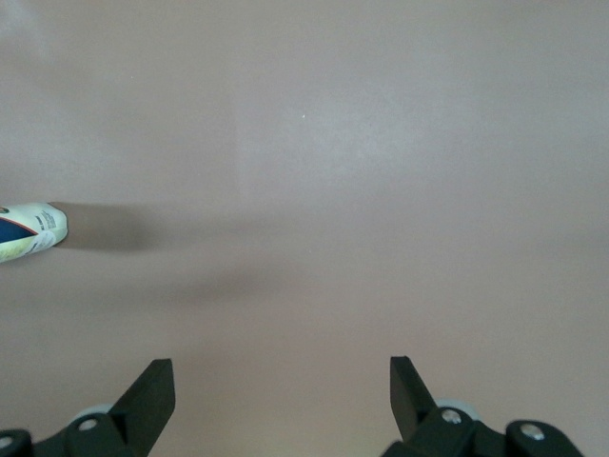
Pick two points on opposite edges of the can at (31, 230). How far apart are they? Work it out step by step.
True span: about 6.9 cm
Endpoints: (29, 204), (34, 251)
Span in the image = sqrt((34 - 29)^2 + (251 - 204)^2) = 47 px
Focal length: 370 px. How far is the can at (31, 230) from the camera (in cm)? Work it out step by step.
Distance from the camera = focal length * true span / span in the image = 370 * 6.9 / 47 = 54.3 cm
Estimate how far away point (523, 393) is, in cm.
67.5
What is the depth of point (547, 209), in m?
0.62
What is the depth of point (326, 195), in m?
0.61
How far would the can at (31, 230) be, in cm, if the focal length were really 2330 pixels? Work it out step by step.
Distance from the camera = focal length * true span / span in the image = 2330 * 6.9 / 47 = 342.1 cm
